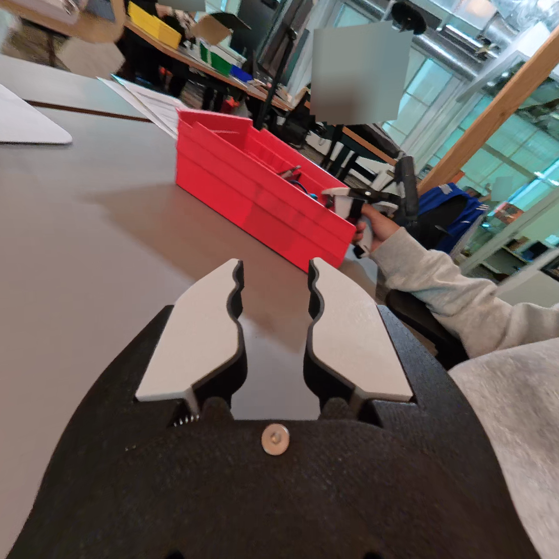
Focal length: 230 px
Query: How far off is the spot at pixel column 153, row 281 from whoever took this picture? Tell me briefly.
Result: That's 0.226m.
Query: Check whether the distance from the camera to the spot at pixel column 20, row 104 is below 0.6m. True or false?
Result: true
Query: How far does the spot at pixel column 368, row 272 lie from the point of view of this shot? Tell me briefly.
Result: I'd estimate 0.504m.
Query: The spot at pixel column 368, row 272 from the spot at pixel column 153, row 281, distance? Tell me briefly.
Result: I'd say 0.419m.
